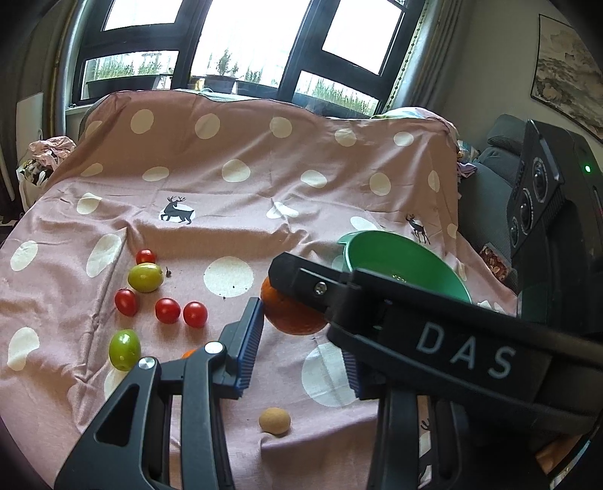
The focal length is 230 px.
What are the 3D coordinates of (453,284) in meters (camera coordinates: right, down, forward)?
(0.237, 0.060, 0.303)

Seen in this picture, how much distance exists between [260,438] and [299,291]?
0.137m

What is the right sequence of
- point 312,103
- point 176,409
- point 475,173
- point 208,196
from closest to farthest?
point 176,409
point 208,196
point 475,173
point 312,103

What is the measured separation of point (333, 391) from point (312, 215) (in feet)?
1.158

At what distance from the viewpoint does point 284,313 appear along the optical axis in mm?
107

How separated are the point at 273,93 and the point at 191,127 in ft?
2.688

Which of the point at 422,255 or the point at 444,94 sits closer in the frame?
the point at 422,255

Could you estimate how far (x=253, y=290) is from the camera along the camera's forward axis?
0.291m

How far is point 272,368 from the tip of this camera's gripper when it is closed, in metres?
0.122

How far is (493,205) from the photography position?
24.37 inches

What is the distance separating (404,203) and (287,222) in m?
0.405

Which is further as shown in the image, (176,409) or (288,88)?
(288,88)

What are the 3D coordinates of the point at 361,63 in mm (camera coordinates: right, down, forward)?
(366, -1140, 1067)

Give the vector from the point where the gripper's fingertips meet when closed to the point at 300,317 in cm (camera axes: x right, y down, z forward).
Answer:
(0.0, -0.2, -2.5)

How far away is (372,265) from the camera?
0.335 meters

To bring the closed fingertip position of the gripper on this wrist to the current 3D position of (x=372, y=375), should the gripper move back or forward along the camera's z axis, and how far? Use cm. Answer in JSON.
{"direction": "back", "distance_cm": 6.2}

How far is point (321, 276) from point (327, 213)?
43.3cm

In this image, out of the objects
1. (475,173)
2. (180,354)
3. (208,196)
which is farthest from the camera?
(475,173)

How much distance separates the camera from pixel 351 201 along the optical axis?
0.587 m

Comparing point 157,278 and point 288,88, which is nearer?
point 157,278

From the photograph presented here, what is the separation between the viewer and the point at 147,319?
208 mm

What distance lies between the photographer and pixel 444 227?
62.6 centimetres

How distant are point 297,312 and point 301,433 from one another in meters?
0.125

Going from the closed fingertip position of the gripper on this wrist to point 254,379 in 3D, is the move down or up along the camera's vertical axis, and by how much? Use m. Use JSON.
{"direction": "down", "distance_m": 0.095}

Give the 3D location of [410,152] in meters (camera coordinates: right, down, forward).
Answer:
(0.336, -0.292, 0.622)

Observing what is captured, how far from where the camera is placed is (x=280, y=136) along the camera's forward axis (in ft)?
1.884

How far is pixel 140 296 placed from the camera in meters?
0.226
